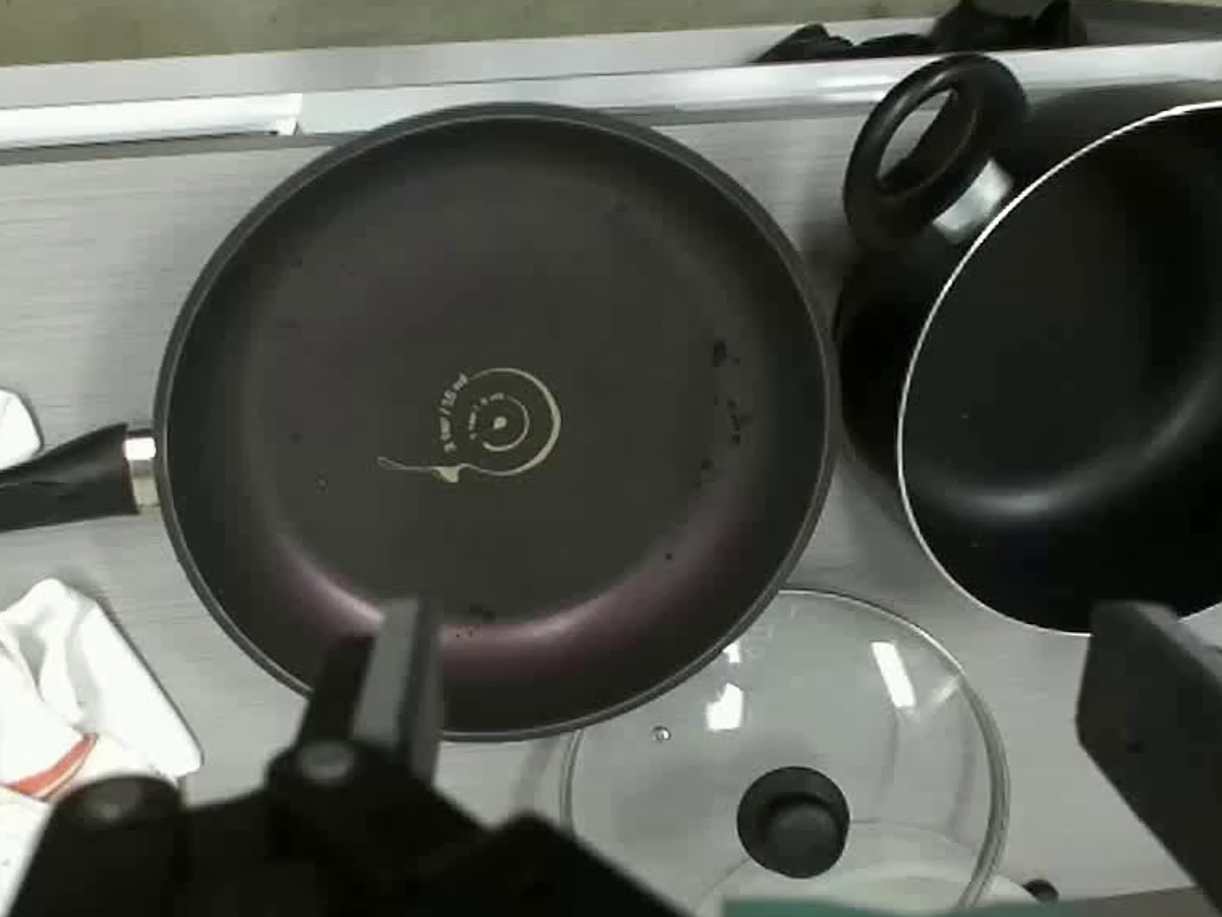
Prompt: how wide would u say the black knob at (795, 808) is
Response: The real width of the black knob at (795, 808) is roughly 2.3 inches.

Prompt: What's the distance to the black knob at (795, 808) from the camera position?
Response: In this image, the depth of the black knob at (795, 808) is roughly 24.6 inches.

Prompt: Could you tell me how far apart the handle at (79, 481) and the black knob at (795, 808) really are?
Response: The black knob at (795, 808) lies at a distance from the handle at (79, 481) of about 15.5 inches.

Prompt: Need depth of the handle at (79, 481) from the camera.
Response: From the lens, the handle at (79, 481) is about 20.5 inches away.

